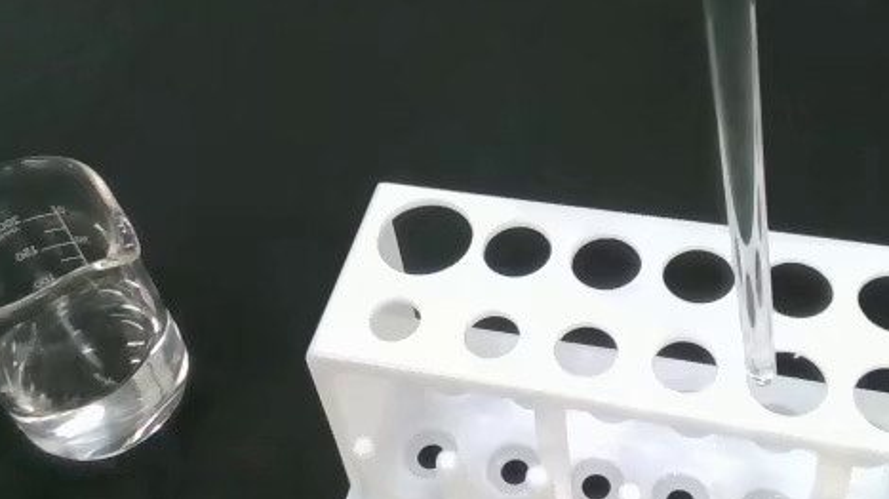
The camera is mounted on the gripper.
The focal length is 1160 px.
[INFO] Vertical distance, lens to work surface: 378 millimeters
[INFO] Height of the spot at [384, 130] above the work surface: 0 millimeters
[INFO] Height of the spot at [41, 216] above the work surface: 69 millimeters
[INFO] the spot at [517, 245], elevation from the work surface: 74 millimeters
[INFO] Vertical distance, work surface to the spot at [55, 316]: 79 millimeters
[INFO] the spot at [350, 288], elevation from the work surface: 86 millimeters
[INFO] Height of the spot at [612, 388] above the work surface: 87 millimeters
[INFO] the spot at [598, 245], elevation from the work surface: 76 millimeters
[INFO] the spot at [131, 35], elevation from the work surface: 0 millimeters
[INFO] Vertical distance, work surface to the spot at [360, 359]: 87 millimeters
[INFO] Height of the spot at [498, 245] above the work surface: 73 millimeters
